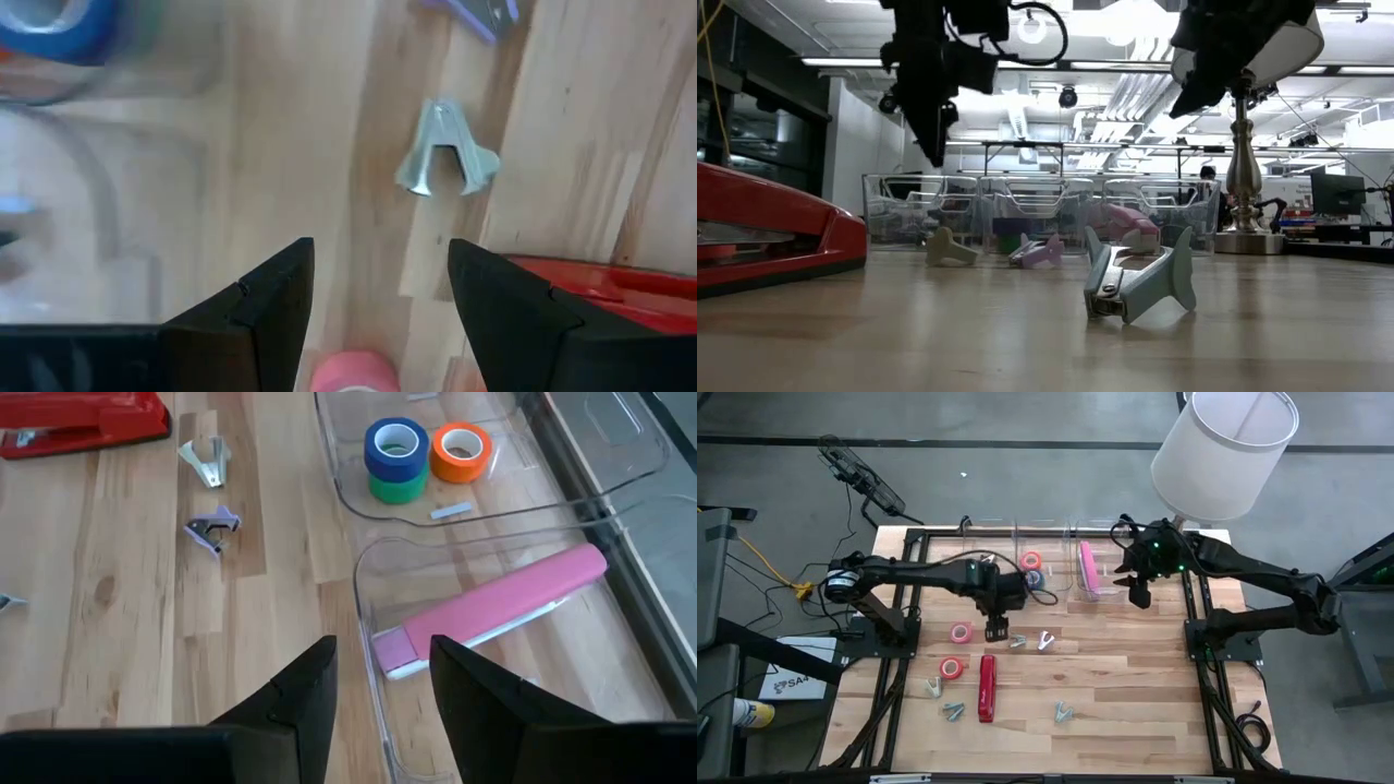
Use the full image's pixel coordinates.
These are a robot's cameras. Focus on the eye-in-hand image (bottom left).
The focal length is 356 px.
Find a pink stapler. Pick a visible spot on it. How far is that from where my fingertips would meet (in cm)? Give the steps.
Where the fingertips would meet: at (389, 649), depth ≈ 10.9 cm
Pink stapler: at (491, 609), depth ≈ 24.9 cm
Forward = object depth - fingertip depth = 24.9 - 10.9 = 14.0 cm
Right of the fingertips ≈ 8.6 cm
Down from the fingertips ≈ -0.4 cm
Straight-line distance = sqrt(forward^2 + right^2 + down^2) = sqrt(14.0^2 + 8.6^2 + (-0.4)^2) = 16.4 cm
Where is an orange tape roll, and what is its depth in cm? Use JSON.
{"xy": [460, 450], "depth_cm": 38.5}
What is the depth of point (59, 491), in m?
0.377
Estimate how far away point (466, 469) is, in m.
0.358
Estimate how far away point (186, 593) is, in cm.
33.1
